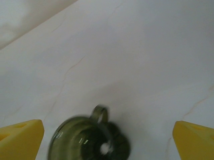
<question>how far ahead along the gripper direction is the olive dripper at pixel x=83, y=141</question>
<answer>Approx. 0.075 metres.</answer>
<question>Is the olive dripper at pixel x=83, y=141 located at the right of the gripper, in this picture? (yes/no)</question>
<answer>No</answer>
